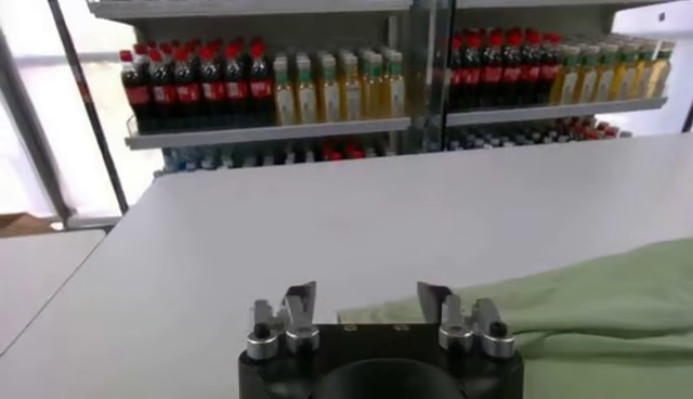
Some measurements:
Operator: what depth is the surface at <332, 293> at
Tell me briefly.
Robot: Around 35.8 centimetres.
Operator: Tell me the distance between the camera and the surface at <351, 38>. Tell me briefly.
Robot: Around 136.4 centimetres.
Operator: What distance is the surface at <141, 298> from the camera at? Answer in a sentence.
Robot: I'd estimate 35.8 centimetres.
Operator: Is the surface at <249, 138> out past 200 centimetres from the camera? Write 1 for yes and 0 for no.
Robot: 0
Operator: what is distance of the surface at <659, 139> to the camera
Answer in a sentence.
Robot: I'd estimate 72.7 centimetres.
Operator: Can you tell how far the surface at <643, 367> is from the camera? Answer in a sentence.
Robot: It's roughly 26.5 centimetres from the lens.
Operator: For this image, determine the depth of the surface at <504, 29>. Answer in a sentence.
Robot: I'd say 134.7 centimetres.
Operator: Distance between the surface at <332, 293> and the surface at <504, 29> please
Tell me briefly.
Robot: About 138.5 centimetres.
